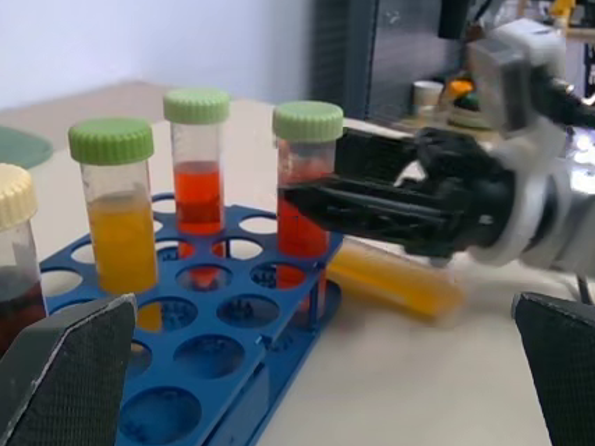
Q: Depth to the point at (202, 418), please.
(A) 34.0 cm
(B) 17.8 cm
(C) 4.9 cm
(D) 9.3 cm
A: (B)
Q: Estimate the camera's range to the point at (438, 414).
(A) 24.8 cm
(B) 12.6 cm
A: (A)
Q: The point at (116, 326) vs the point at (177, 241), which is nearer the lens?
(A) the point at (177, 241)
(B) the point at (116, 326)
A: (B)
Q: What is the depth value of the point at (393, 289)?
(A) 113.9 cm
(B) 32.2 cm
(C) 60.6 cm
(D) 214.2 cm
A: (B)
